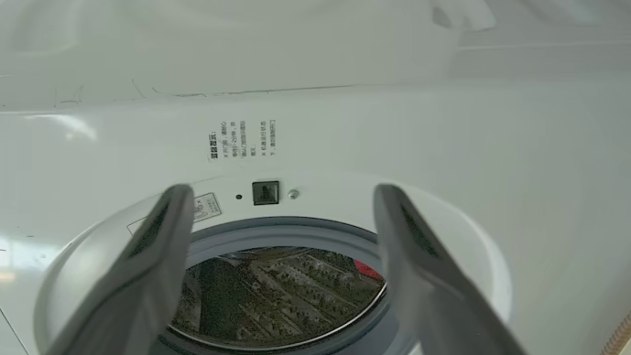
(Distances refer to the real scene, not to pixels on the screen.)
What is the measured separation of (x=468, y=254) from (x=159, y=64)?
0.333 meters

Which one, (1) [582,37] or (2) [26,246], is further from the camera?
(1) [582,37]

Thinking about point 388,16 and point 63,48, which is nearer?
point 63,48

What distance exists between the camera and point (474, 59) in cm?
34.6

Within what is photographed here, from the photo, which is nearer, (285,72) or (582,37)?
(285,72)

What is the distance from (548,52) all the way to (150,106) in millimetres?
301

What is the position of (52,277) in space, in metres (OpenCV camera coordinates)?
(-0.228, 0.087, 0.374)

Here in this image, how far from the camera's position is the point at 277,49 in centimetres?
35.2

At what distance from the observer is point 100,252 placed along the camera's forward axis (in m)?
0.369

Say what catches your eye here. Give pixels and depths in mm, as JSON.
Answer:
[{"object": "basket", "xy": [620, 343], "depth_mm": 461}]

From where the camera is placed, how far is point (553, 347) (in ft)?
1.810

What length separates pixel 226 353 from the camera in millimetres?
627

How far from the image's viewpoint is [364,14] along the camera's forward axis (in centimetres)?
43.2

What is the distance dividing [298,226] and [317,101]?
0.441 feet

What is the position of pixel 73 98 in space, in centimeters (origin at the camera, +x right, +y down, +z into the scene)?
(-15.8, -5.2, 28.1)

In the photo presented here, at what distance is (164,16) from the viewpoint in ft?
1.377

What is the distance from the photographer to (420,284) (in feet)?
0.282

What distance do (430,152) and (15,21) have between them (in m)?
0.401
